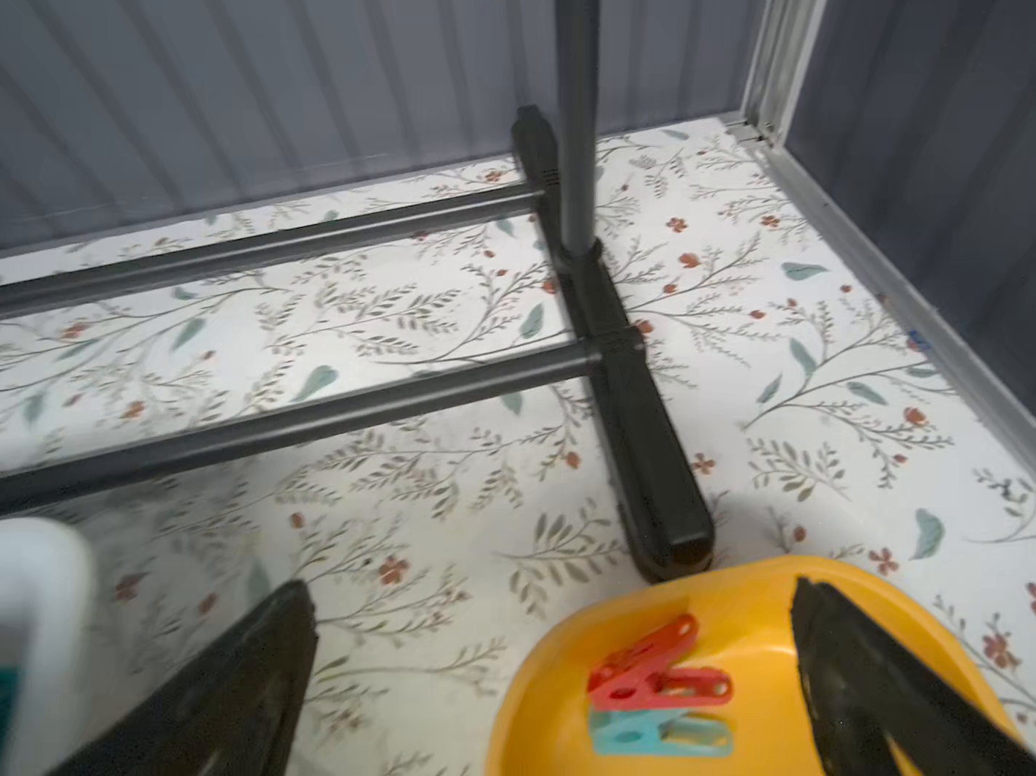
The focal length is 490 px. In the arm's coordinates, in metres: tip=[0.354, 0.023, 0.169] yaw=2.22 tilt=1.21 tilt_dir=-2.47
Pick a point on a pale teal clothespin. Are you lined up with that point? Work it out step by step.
Pale teal clothespin: at (648, 730)
Where the gripper would land if it went straight down: (582, 717)
Offset right in the picture ≈ 0.026 m
Offset up in the picture ≈ -0.002 m
Picture right, in the arm's axes = (cos(yaw), sin(yaw)) = (cos(2.22), sin(2.22)) = (-0.605, 0.797)
Picture up, in the arm's axes = (-sin(yaw), cos(yaw)) = (-0.797, -0.605)
Move = offset right × picture right + offset up × picture up = 0.026 × (-0.605, 0.797) + (-0.002) × (-0.797, -0.605) = (-0.014, 0.022) m
Goal = tip + move = (0.354, 0.023) + (-0.014, 0.022) = (0.340, 0.045) m
Distance to move = √((-0.014)² + 0.022²) = 0.026 m
Lined up (within 0.02 m)? 0.026 ≥ 0.02, so no
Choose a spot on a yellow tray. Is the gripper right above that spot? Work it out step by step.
Yellow tray: at (740, 597)
Where the gripper would land if it went straight down: (582, 717)
Offset right in the picture ≈ 0.063 m
Offset up in the picture ≈ 0.033 m
Picture right, in the arm's axes = (cos(yaw), sin(yaw)) = (cos(2.22), sin(2.22)) = (-0.605, 0.797)
Picture up, in the arm's axes = (-sin(yaw), cos(yaw)) = (-0.797, -0.605)
Move = offset right × picture right + offset up × picture up = 0.063 × (-0.605, 0.797) + 0.033 × (-0.797, -0.605) = (-0.064, 0.030) m
Goal = tip + move = (0.354, 0.023) + (-0.064, 0.030) = (0.290, 0.053) m
Distance to move = √((-0.064)² + 0.030²) = 0.071 m
Lined up (within 0.02 m)? 0.071 ≥ 0.02, so no
